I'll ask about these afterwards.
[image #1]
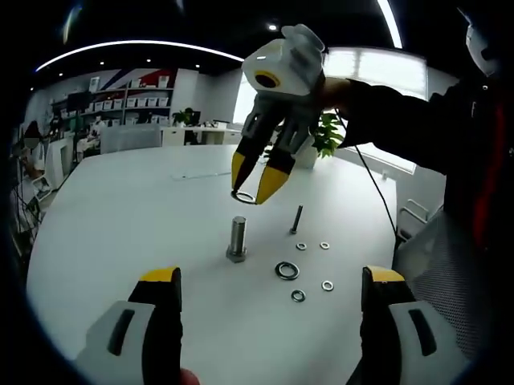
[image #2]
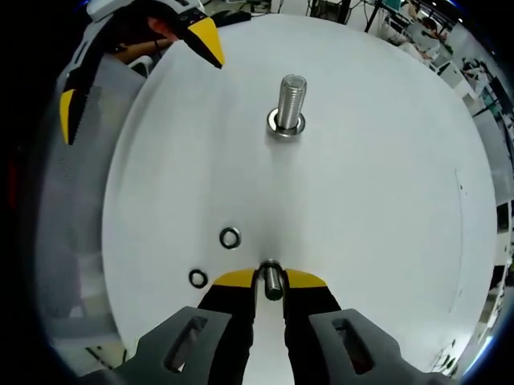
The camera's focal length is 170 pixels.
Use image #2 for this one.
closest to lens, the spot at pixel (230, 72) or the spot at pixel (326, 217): The spot at pixel (326, 217).
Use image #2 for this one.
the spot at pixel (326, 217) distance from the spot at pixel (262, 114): 12cm.
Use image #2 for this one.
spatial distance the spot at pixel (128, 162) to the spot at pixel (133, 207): 6cm.
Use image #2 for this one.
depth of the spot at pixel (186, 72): 19cm.
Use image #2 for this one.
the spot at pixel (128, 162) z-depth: 16cm.
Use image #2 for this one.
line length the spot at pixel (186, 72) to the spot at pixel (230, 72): 8cm.
